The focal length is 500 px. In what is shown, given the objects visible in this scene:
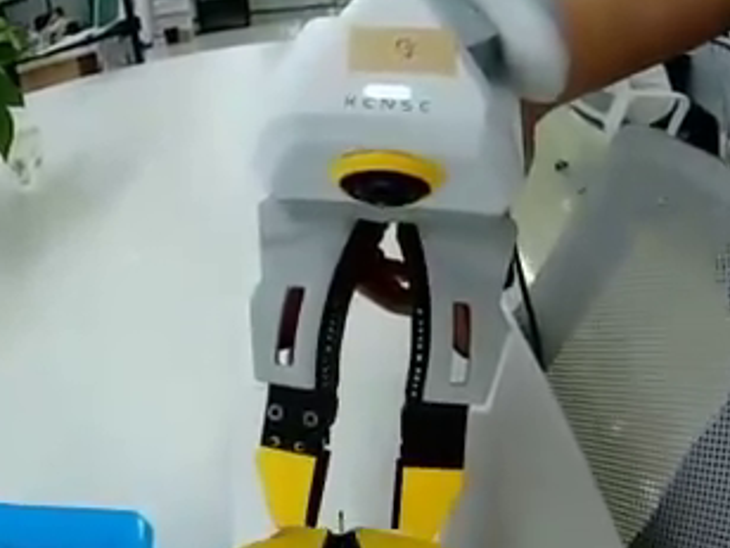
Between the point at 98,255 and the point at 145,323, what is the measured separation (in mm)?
142

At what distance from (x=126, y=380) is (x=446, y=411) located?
0.243 metres

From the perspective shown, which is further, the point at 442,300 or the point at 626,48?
the point at 626,48

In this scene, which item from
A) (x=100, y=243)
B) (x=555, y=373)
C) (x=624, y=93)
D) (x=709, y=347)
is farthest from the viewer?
(x=624, y=93)

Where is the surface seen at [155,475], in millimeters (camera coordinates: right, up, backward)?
(-117, -112, -248)

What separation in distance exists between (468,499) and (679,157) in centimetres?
23.2

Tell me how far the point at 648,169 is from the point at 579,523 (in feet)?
0.689

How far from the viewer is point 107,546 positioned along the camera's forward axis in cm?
18.0

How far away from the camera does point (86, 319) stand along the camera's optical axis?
364 mm

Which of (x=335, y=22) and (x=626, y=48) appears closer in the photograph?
(x=335, y=22)

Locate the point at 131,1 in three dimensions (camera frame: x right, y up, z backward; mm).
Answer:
(-837, 1022, -1508)

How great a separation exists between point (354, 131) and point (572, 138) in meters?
3.222

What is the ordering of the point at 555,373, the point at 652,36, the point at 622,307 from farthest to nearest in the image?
the point at 555,373 > the point at 622,307 > the point at 652,36

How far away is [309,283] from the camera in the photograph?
0.170 metres

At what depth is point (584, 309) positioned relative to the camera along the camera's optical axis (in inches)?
12.56

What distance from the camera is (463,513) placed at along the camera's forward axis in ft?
0.753

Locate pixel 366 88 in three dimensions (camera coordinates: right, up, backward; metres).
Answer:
(0.001, 0.041, -0.106)

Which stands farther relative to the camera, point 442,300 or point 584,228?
point 584,228

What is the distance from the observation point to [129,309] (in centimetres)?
37.3

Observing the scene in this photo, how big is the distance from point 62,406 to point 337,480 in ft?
0.640

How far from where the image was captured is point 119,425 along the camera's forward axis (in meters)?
0.277

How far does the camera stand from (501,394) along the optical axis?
0.294 meters

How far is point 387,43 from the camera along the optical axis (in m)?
0.109
